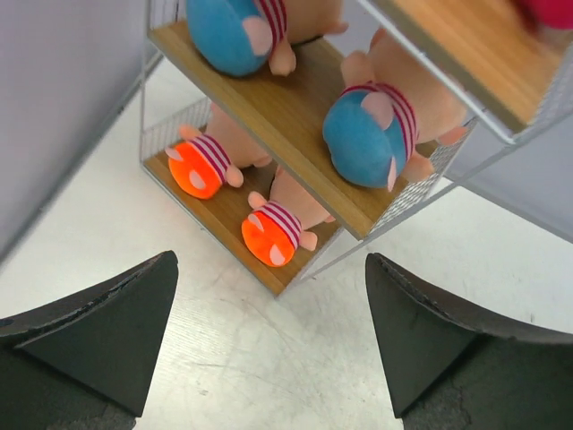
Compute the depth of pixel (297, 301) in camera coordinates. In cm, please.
54.5 centimeters.
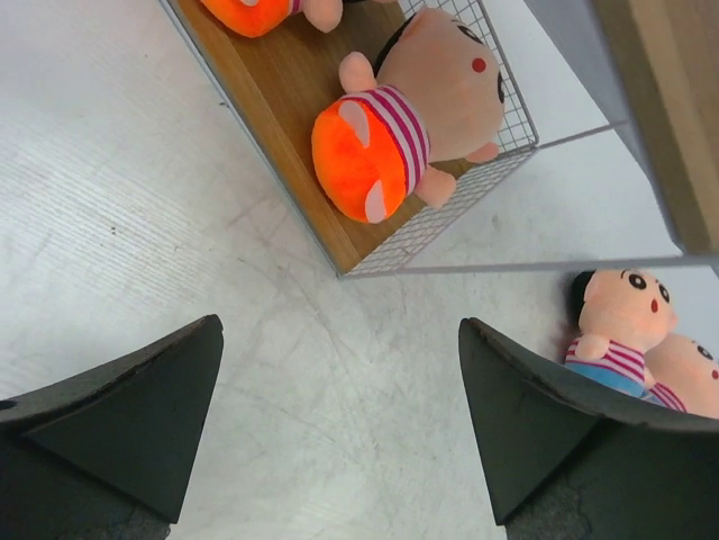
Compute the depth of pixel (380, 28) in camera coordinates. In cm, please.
37.6 centimeters.
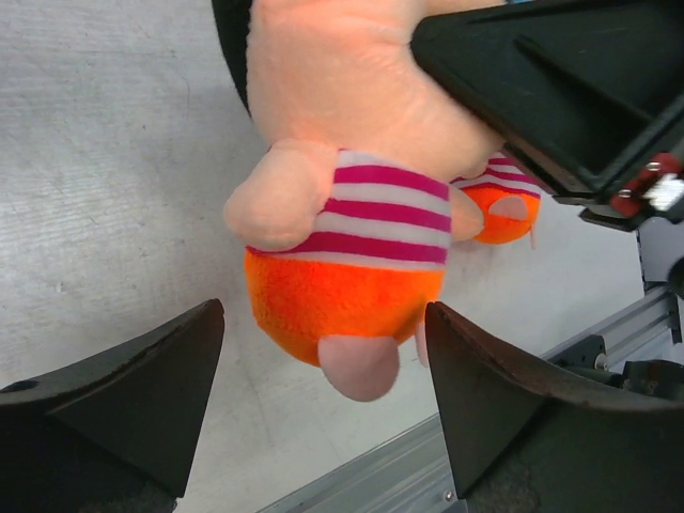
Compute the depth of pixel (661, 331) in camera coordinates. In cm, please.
60.3 centimeters.
